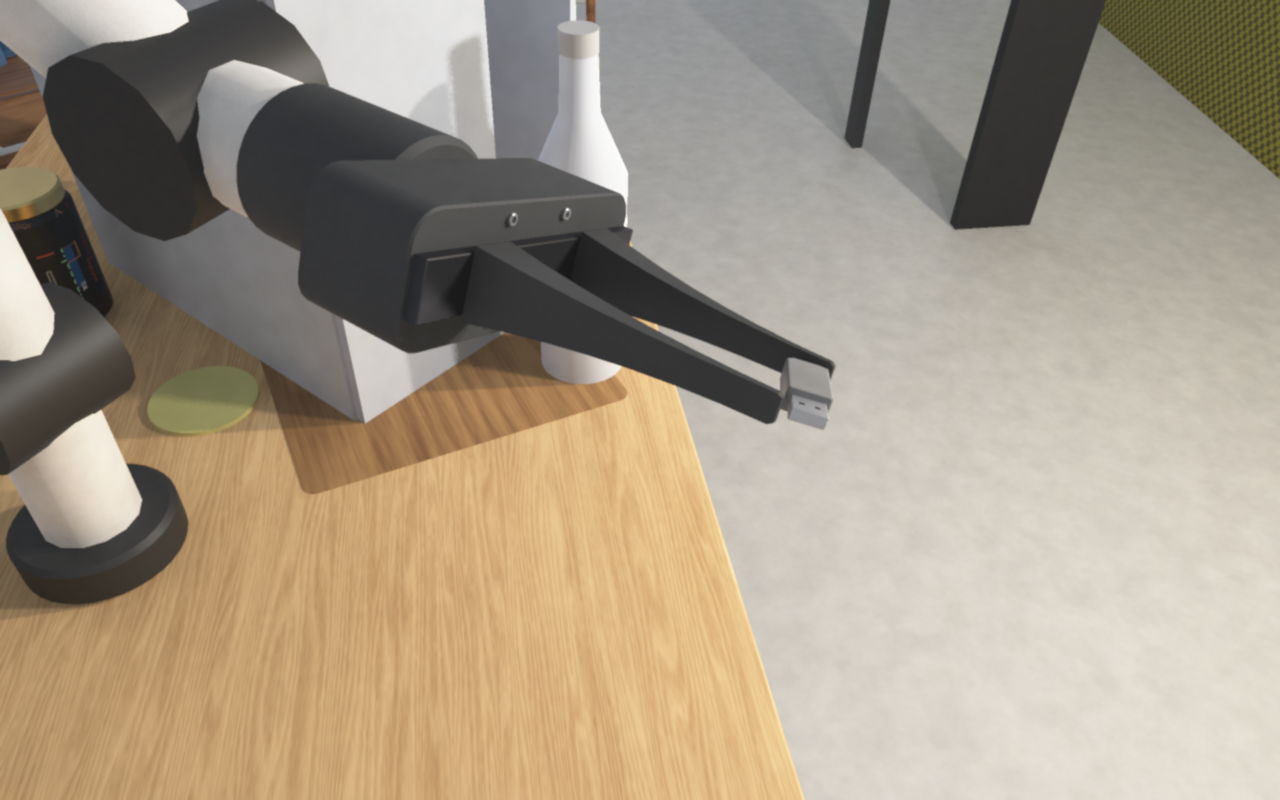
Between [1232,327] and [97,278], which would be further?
[1232,327]

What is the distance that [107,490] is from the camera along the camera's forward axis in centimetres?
62.2

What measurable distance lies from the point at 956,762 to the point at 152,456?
131.0cm

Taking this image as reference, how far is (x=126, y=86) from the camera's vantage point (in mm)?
378

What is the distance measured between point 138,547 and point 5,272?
0.207 metres

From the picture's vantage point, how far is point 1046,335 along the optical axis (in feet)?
8.008

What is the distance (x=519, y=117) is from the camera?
912 mm

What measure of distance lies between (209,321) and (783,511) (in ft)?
4.284

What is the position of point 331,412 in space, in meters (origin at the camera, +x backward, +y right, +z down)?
(-0.797, -0.264, 0.011)

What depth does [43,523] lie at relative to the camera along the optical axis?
0.620 m

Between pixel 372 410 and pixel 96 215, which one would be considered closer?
pixel 372 410

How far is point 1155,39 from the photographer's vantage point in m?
3.920

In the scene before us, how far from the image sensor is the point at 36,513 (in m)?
0.614

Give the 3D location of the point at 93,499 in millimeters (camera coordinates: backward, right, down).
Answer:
(-617, -362, 66)

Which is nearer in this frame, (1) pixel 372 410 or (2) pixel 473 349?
(1) pixel 372 410

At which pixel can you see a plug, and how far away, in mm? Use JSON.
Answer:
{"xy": [806, 393], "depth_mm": 302}

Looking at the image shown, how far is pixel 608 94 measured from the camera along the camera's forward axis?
3565 millimetres

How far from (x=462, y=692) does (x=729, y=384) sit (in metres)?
0.384
